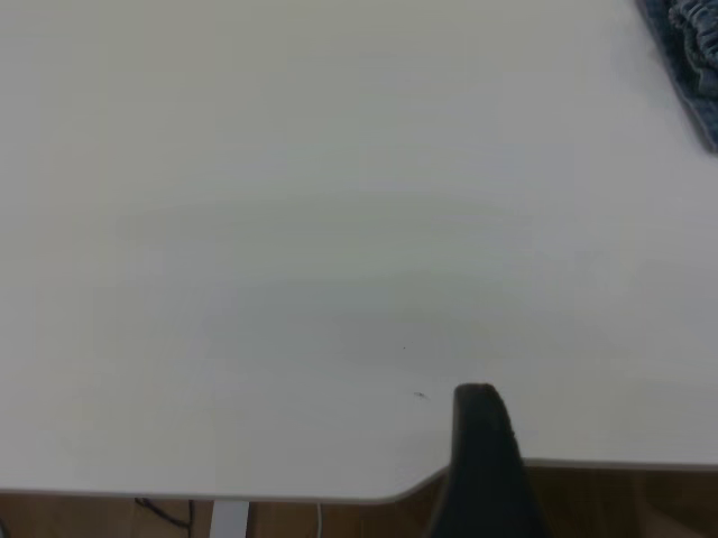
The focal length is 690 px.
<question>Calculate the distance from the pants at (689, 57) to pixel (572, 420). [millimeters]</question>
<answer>Roughly 289 millimeters</answer>
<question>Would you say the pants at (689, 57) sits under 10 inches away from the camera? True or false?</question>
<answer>False</answer>
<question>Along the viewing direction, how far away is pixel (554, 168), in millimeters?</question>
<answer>Roughly 458 millimeters</answer>
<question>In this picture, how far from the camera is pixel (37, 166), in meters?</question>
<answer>Roughly 0.477 meters</answer>
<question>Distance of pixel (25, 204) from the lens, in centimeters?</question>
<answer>Roughly 46.1 centimeters</answer>
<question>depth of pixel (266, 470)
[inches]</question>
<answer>Roughly 14.2 inches</answer>
